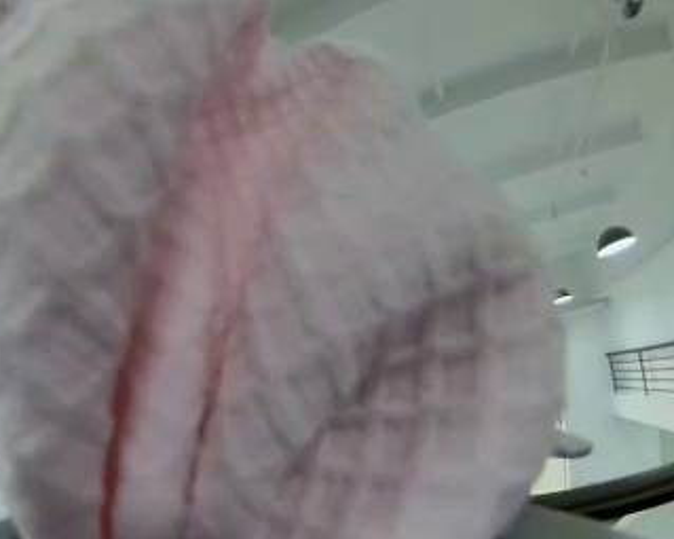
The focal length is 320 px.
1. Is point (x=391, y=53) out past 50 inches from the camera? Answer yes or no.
yes
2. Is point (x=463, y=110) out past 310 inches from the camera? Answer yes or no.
no
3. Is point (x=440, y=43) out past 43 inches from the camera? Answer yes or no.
yes
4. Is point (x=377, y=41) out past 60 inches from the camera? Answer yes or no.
yes
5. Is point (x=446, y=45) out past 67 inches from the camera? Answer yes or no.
yes
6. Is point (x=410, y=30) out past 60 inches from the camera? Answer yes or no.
yes
